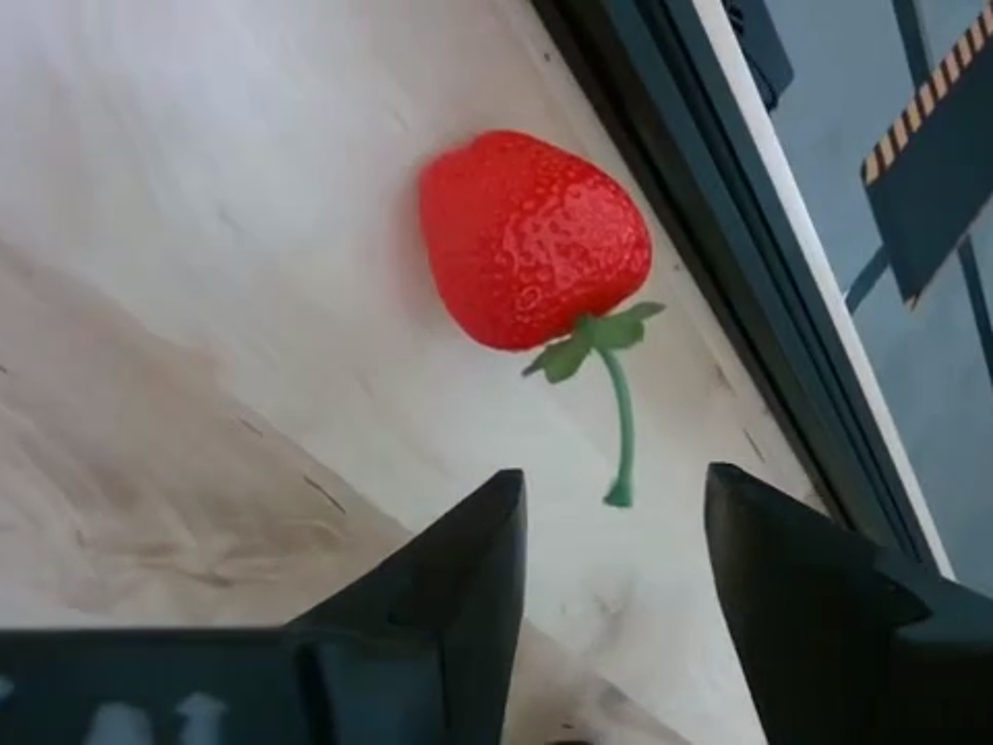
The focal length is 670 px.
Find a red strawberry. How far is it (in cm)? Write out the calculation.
Position in the image: (532, 236)
Endpoints: (510, 349), (649, 234)
Apparent size = sqrt((649 - 510)^2 + (349 - 234)^2) = 180 px
Actual size: about 3.2 cm
Distance = focal length * actual size / apparent size = 670 * 3.2 / 180 = 11.9 cm
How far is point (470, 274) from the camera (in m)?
0.12
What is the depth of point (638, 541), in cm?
19.2
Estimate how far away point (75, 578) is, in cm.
11.3
